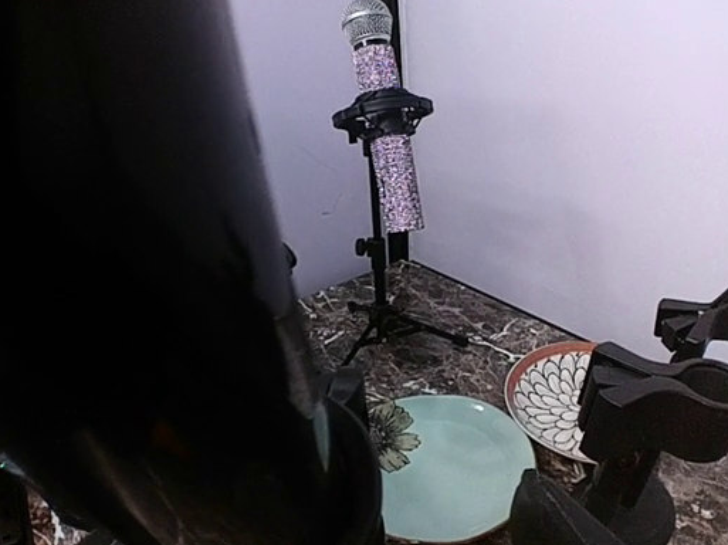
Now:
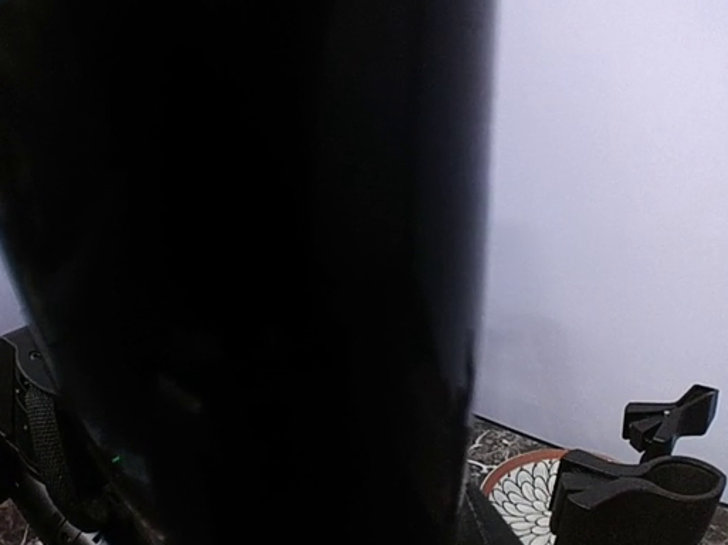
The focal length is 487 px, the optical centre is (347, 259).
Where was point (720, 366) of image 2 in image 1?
out of view
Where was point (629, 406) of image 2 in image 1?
[662, 302]
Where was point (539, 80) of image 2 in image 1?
out of view
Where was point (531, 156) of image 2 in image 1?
[563, 38]
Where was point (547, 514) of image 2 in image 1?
[573, 408]
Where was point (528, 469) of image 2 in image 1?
[555, 360]
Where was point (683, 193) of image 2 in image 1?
[722, 87]
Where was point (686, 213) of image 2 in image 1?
[724, 108]
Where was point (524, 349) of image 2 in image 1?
[553, 237]
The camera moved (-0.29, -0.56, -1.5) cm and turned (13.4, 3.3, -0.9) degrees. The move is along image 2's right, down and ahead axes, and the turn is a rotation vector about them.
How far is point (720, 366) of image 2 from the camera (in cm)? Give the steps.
Match in image 1: out of view, so can't triangulate
Estimated depth: about 44.6 cm
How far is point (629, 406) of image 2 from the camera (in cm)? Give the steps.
Match in image 1: (662, 302)
Lens distortion: too large to triangulate
Estimated depth: about 29.6 cm
